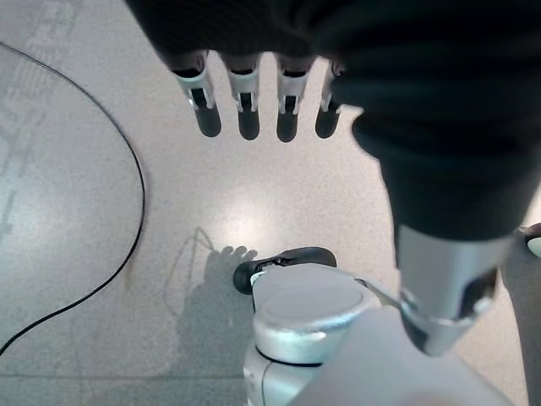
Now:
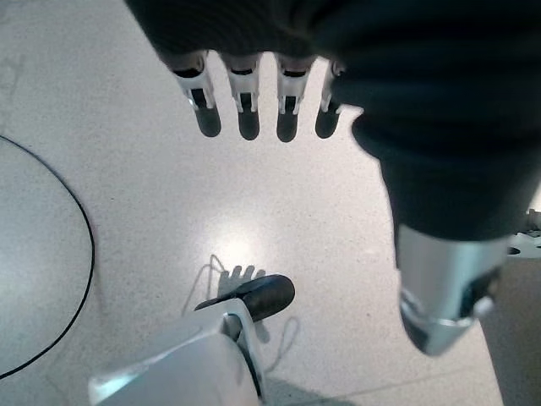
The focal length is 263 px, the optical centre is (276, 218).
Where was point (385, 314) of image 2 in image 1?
hidden
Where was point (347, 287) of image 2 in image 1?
[389, 269]
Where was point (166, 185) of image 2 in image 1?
[217, 143]
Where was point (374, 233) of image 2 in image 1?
hidden
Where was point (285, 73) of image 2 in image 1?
on the gripper
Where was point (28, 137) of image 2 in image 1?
[85, 76]
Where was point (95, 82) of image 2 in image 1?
hidden
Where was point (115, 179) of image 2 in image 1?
[168, 130]
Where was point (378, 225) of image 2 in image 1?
hidden
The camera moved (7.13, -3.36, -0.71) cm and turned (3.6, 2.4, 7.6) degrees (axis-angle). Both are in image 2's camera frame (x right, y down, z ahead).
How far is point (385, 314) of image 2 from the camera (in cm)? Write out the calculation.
In image 1: hidden, so can't triangulate
Depth by eye: about 52.9 cm
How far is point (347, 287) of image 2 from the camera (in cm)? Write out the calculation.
In image 1: (389, 269)
Lens distortion: small
With the camera's turn undone = (389, 269) rotated by (-3.6, -2.4, -7.6) degrees = (384, 271)
Disparity in x = 384 - 347 = 37 px
Pixels from centre = 384 - 276 = 108 px
Depth = (focal length * move right - pixels from centre * move ahead) / disparity = (263 * 7.13 - 108 * (-0.71)) / 37 = (1875.19 - (-76.68)) / 37 = 1951.87 / 37 = 52.8 cm
